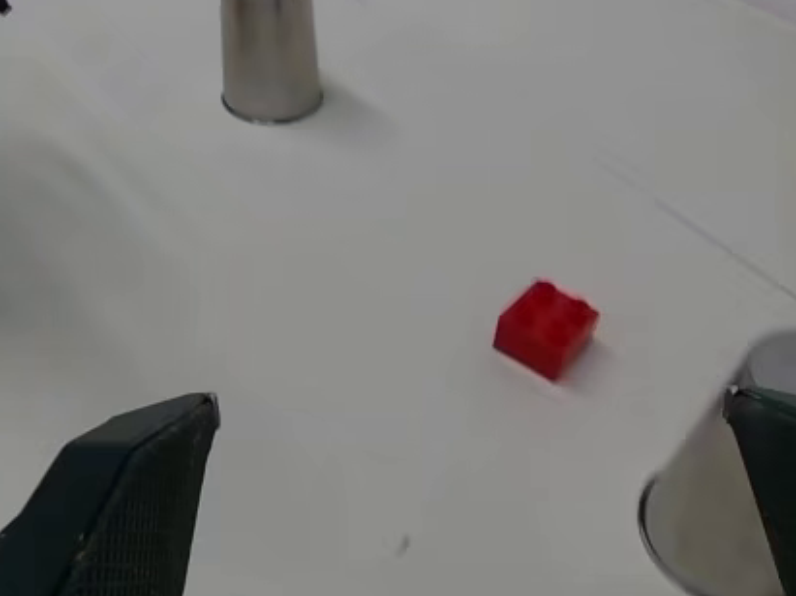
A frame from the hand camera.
[request] In this picture, how far from the camera is the block (centimeters)? Round it.
[reply] 30 centimetres.
[request] how wide the block is (centimeters)? Round it.
[reply] The block: about 3 centimetres.
